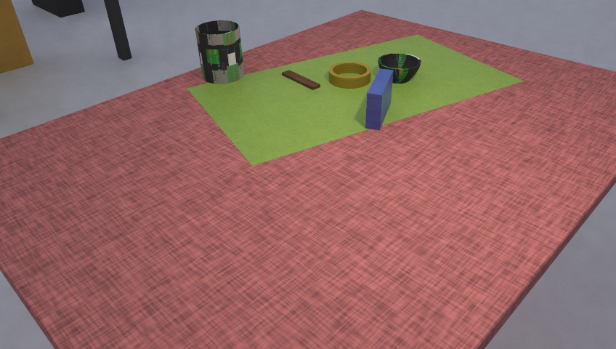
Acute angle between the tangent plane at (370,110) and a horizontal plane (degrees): 90°
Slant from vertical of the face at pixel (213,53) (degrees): 0°
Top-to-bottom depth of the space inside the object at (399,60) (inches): 1.4 inches
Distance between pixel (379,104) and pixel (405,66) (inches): 10.8 inches
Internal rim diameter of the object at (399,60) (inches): 3.4 inches
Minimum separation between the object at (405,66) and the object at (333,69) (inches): 0.7 inches
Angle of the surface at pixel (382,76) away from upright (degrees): 90°
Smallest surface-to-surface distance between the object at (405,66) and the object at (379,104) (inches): 3.0 inches
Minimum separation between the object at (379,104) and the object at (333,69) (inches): 3.0 inches
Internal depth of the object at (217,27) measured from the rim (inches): 4.2 inches
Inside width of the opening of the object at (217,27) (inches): 3.6 inches
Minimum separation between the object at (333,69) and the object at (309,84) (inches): 1.1 inches
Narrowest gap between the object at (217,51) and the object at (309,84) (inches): 3.5 inches
